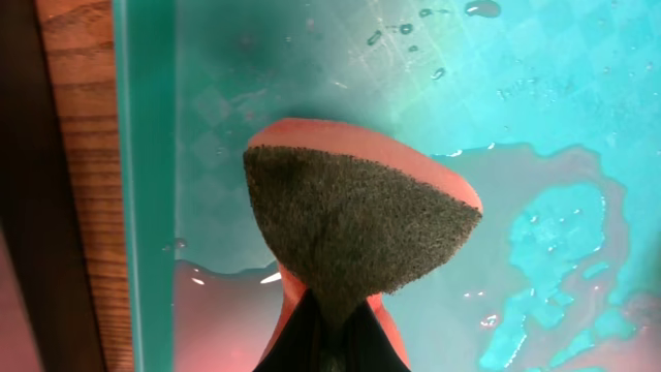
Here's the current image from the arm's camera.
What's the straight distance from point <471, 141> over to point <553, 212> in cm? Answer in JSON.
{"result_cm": 5.9}
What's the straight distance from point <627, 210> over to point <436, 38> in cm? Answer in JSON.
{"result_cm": 13.0}
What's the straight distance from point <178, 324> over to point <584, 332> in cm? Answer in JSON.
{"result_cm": 22.5}
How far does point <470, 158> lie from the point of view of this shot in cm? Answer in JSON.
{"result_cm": 14.5}
